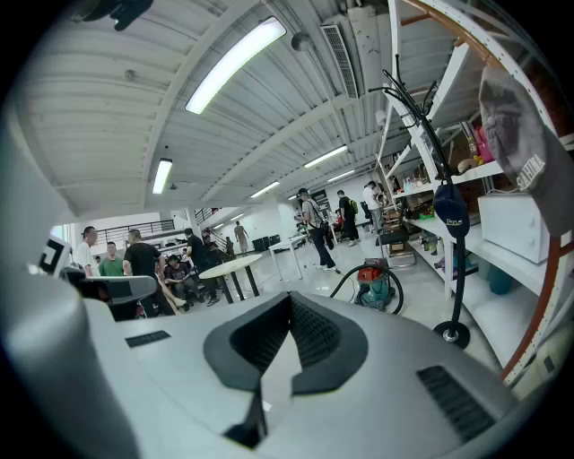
Prompt: Depth-wise, which is further back, the point at x=258, y=202 or the vacuum cleaner at x=374, y=287?
Response: point at x=258, y=202

Prompt: depth of the point at x=197, y=202
(Unit: feet) Roughly is fine.
Response: 14

Prompt: which one is more distant the point at x=369, y=158 or the point at x=390, y=190
Response: point at x=369, y=158

Prompt: distance from camera to the point at x=247, y=290 (feet)? Roughly is fine.
Response: 9

Prompt: What distance separates the point at x=386, y=168 from the camera (feet)? Roughly is fine.
Response: 8

Prompt: What's the distance to the point at x=338, y=219 from the camera position (feet)? Roughly is fine.
Response: 15

